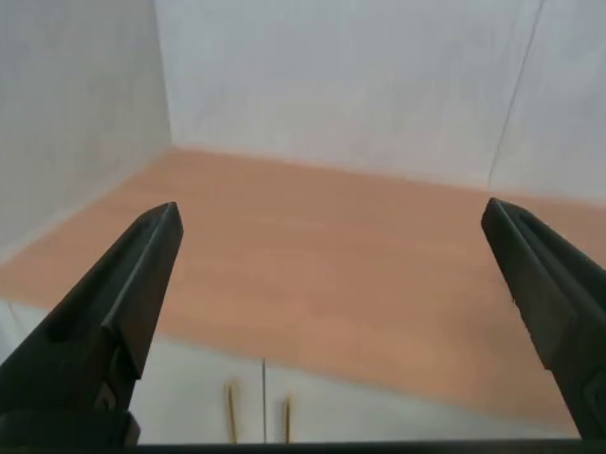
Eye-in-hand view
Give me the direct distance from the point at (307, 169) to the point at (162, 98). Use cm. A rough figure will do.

I get 41 centimeters.

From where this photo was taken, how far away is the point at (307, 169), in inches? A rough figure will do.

About 38 inches from the camera.

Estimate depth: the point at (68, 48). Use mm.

That's 733 millimeters.

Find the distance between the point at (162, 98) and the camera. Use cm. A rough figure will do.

It's roughly 103 centimeters from the lens.

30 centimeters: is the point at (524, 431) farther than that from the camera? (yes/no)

yes

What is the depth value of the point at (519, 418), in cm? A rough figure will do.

The camera is 45 centimeters from the point at (519, 418).

